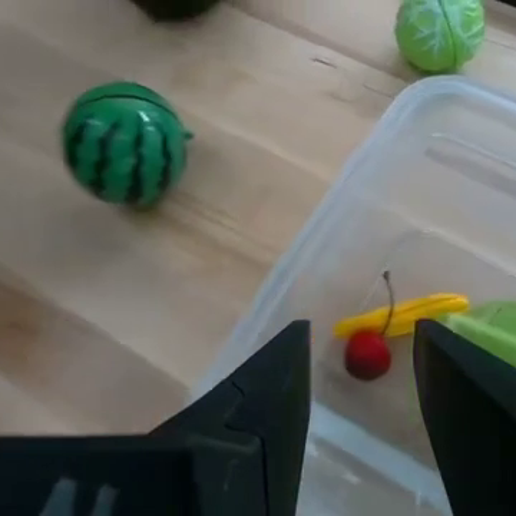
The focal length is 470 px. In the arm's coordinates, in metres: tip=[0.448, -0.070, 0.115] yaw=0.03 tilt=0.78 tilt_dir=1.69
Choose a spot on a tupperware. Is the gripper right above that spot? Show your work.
Tupperware: pixel (486, 273)
Spot straight below the gripper: (364, 404)
Gap right in the picture ≈ 0.066 m
Gap up in the picture ≈ 0.065 m
Picture right, in the arm's axes = (cos(yaw), sin(yaw)) = (cos(0.03), sin(0.03)) = (1.000, 0.030)
Picture up, in the arm's axes = (-sin(yaw), cos(yaw)) = (-0.030, 1.000)
Move = gap right * picture right + gap up * picture up = 0.066 * (1.000, 0.030) + 0.065 * (-0.030, 1.000) = (0.064, 0.067) m
New position = tip + move = (0.448, -0.070) + (0.064, 0.067) = (0.512, -0.003) m
Length of the move = sqrt(0.064^2 + 0.067^2) = 0.093 m
Lined up (within 0.02 m)? 0.093 >= 0.02, so no
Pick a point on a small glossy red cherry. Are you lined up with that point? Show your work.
Small glossy red cherry: pixel (367, 353)
Spot straight below the gripper: (364, 404)
Gap right in the picture ≈ 0.003 m
Gap up in the picture ≈ 0.022 m
Picture right, in the arm's axes = (cos(yaw), sin(yaw)) = (cos(0.03), sin(0.03)) = (1.000, 0.030)
Picture up, in the arm's axes = (-sin(yaw), cos(yaw)) = (-0.030, 1.000)
Move = gap right * picture right + gap up * picture up = 0.003 * (1.000, 0.030) + 0.022 * (-0.030, 1.000) = (0.002, 0.022) m
New position = tip + move = (0.448, -0.070) + (0.002, 0.022) = (0.450, -0.048) m
Length of the move = sqrt(0.002^2 + 0.022^2) = 0.022 m
Lined up (within 0.02 m)? 0.022 >= 0.02, so no
